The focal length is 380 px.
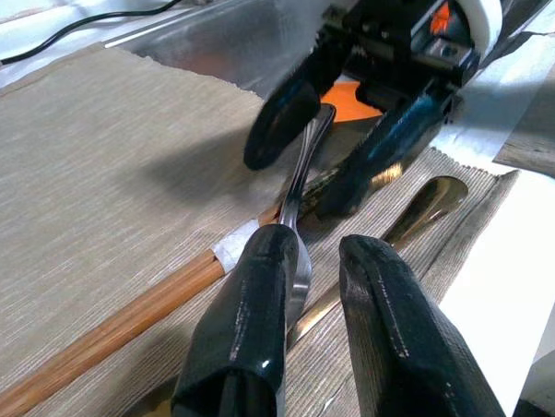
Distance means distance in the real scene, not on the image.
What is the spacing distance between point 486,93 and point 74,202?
266mm

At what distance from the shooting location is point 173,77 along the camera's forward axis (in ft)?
1.011

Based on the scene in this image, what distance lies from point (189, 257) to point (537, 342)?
0.139 meters

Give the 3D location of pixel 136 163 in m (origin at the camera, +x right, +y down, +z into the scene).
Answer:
(-0.084, -0.026, 0.223)

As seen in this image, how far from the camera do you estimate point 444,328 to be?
6.4 centimetres

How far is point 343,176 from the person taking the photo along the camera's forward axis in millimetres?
161

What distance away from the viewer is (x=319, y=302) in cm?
14.3

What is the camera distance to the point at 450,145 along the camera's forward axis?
0.210 meters

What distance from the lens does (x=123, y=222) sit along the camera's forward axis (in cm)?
18.6

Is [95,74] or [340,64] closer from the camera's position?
[340,64]

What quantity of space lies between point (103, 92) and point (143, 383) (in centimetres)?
25.0

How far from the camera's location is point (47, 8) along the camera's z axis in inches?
16.96

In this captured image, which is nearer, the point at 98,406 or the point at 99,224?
the point at 98,406

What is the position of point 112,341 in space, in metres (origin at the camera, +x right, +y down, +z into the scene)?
(-0.060, 0.049, 0.135)

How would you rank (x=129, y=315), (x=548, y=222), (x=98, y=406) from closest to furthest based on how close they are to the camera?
1. (x=98, y=406)
2. (x=129, y=315)
3. (x=548, y=222)

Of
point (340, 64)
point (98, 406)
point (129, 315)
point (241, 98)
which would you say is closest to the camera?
point (98, 406)

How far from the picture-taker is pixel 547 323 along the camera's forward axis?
0.136 metres

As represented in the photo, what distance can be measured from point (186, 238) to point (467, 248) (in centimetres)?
12.4

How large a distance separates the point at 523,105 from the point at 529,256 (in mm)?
126

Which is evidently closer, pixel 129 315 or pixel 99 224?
pixel 129 315

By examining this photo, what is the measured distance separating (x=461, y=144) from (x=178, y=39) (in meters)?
0.372

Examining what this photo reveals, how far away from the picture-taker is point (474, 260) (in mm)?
155

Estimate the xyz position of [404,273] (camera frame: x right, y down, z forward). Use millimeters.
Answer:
(26, 14, 77)
